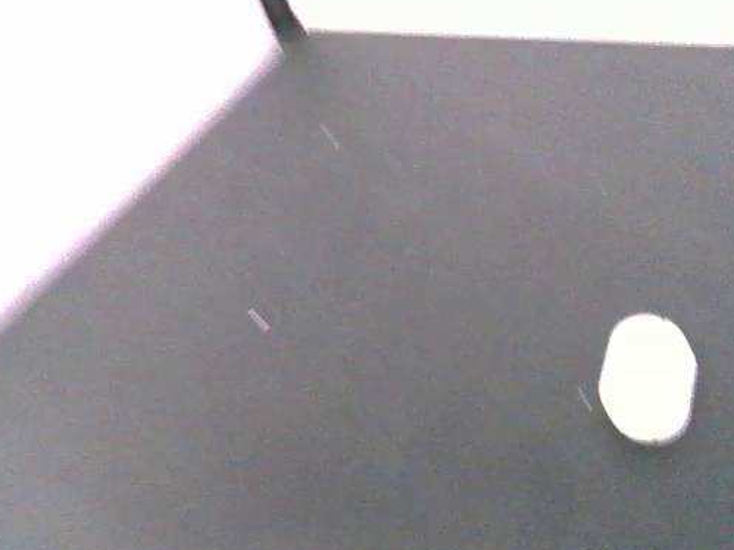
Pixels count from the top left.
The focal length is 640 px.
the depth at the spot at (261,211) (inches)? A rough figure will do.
24 in
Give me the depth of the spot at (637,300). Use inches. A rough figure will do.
16 in
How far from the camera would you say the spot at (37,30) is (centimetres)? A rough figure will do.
63 cm
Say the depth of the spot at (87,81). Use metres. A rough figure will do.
0.69 m
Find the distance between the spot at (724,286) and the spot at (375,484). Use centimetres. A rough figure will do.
25 cm
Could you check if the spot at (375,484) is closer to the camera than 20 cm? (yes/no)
no
